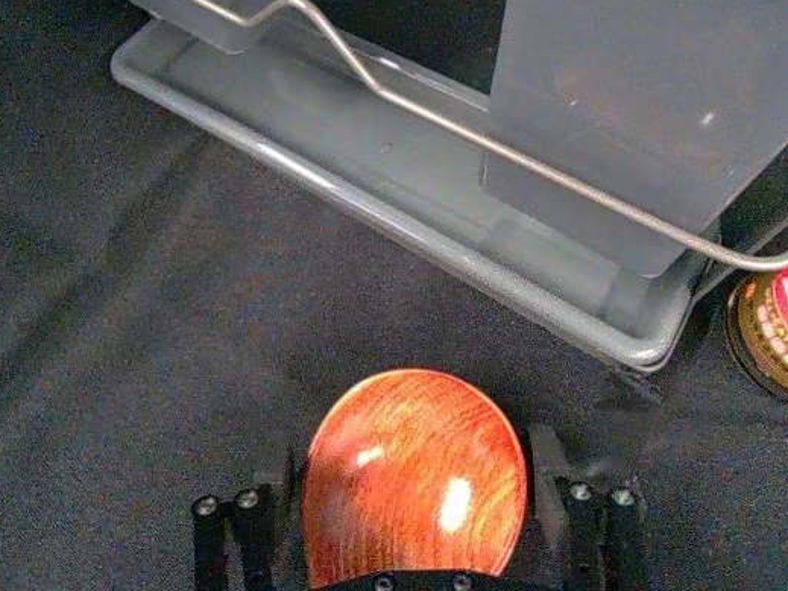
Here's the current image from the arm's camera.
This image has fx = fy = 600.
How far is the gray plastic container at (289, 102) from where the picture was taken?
23.6 cm
